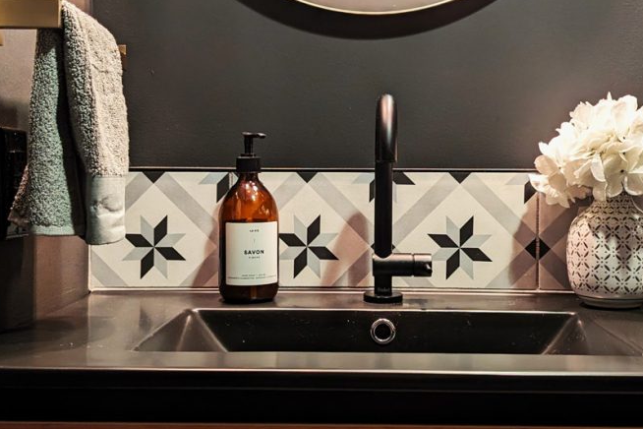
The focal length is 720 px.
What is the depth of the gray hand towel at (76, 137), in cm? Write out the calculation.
Opposite edges: (82, 10), (56, 237)
Real span ≈ 26.4 cm
Span in the image = √((82 - 56)² + (237 - 10)²) = 228 px
Distance from the camera = focal length × real span / span in the image = 720 × 26.4 / 228 = 83.4 cm
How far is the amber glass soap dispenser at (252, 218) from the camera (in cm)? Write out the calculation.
Opposite edges: (249, 132), (248, 303)
Real span ≈ 25.2 cm
Span in the image = √((249 - 248)² + (303 - 132)²) = 171 px
Distance from the camera = focal length × real span / span in the image = 720 × 25.2 / 171 = 106.1 cm
